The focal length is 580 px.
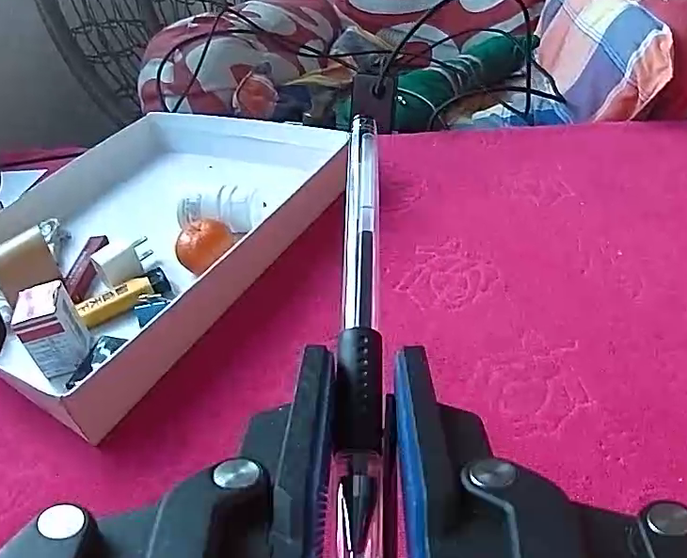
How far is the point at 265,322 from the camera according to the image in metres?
0.350

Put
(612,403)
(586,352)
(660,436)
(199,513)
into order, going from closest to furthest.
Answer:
(199,513) → (660,436) → (612,403) → (586,352)

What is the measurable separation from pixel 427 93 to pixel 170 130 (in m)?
0.277

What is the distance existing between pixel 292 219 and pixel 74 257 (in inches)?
7.52

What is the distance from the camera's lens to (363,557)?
0.318 ft

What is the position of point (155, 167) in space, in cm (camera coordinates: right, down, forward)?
(-18.6, -10.7, 54.5)

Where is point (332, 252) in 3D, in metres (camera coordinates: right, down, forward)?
(-0.007, -0.018, 0.394)

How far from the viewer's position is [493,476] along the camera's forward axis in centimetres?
7.9

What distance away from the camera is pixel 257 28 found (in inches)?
26.39

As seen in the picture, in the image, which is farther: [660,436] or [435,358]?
[435,358]

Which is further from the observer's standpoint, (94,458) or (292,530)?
(94,458)

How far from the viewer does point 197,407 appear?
0.303 meters

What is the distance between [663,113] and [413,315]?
31.0 cm

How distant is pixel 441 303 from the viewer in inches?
13.18

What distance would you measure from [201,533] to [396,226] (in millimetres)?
350

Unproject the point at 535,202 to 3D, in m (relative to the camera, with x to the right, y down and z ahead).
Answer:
(0.136, -0.052, 0.392)

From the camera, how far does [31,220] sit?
46.5 cm

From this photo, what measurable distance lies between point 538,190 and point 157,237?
29.5cm

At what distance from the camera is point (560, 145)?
448 mm

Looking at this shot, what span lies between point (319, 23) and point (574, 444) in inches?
28.34

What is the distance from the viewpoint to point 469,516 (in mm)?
75

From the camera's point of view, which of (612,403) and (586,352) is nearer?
(612,403)

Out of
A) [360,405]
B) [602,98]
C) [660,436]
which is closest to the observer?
[360,405]
